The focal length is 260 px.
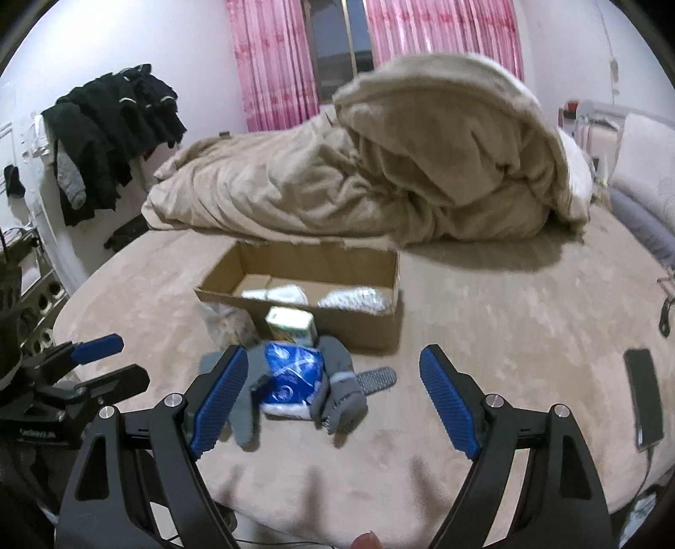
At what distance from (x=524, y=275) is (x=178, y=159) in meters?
1.056

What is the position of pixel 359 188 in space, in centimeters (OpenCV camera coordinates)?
(4.8, -16.6, 46.8)

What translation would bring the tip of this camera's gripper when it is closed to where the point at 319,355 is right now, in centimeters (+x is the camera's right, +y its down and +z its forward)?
(-1.5, 4.3, 12.6)

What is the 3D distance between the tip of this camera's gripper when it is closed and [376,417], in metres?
0.145

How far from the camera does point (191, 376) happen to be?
28.0cm

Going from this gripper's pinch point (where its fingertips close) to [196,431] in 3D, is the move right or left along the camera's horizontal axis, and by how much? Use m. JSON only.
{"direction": "left", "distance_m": 0.044}

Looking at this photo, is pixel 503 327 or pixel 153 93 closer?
pixel 503 327

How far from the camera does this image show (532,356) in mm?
239

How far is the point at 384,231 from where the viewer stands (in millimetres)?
481

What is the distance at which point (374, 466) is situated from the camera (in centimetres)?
18.5

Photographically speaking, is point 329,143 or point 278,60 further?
point 278,60

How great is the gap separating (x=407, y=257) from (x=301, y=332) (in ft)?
0.868

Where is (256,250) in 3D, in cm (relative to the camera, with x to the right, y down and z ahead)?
(-12.2, -4.3, 40.0)

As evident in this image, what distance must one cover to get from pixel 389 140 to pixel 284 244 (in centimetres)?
23.0

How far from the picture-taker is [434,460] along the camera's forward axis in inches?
7.00

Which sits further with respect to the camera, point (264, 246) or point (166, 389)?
point (264, 246)

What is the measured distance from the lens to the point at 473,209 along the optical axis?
42.8 centimetres

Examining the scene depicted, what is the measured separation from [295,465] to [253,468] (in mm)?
43

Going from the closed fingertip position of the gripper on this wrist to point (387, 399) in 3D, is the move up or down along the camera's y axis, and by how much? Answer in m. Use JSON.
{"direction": "down", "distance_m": 0.087}

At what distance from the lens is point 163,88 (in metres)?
1.183

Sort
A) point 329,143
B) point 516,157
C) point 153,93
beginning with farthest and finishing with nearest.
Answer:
point 153,93 → point 329,143 → point 516,157

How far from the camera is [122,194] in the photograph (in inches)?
55.26

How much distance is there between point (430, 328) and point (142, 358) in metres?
0.416

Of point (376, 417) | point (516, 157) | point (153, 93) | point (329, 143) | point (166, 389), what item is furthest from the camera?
point (153, 93)

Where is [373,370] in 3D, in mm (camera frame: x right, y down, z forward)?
(43, 100, 262)

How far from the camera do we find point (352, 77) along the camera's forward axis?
2.221 m

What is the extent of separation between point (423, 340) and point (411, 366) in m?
0.042
